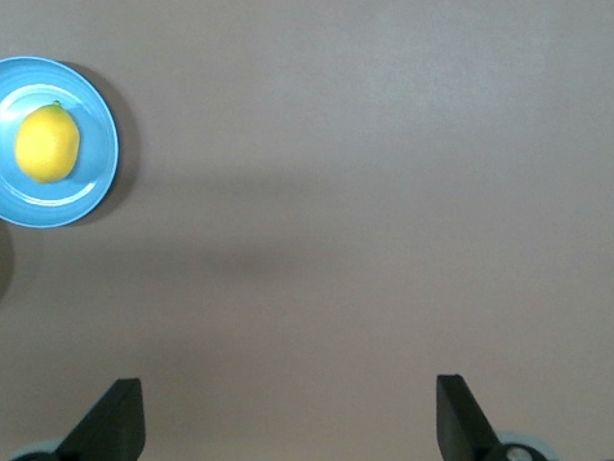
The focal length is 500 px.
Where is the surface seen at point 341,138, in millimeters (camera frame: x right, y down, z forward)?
(40, -108, 583)

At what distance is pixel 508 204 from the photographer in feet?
1.933

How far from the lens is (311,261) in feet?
2.034

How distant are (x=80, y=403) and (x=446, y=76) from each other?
62.7cm

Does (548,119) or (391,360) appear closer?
(548,119)

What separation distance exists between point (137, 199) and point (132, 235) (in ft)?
0.152

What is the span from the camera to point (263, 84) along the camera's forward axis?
1.883 ft

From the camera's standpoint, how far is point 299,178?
59.7 centimetres

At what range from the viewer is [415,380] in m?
0.648

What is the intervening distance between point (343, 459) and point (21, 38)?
661 mm

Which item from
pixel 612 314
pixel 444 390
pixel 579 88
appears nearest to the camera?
pixel 444 390

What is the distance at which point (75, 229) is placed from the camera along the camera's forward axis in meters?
0.628

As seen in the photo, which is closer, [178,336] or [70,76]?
[70,76]

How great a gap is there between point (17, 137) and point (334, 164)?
1.151 ft

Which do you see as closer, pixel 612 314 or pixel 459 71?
pixel 459 71

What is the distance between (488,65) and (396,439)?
0.487 meters

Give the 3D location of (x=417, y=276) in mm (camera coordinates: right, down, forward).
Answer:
(136, 57, 616)

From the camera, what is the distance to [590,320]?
61.7 cm

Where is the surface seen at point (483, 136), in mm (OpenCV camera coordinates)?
(206, -111, 572)

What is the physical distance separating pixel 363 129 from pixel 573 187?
0.855ft

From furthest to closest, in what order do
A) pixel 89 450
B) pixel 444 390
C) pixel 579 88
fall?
pixel 579 88
pixel 444 390
pixel 89 450

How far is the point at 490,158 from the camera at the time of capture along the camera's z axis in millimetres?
578

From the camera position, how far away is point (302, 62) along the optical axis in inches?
22.27
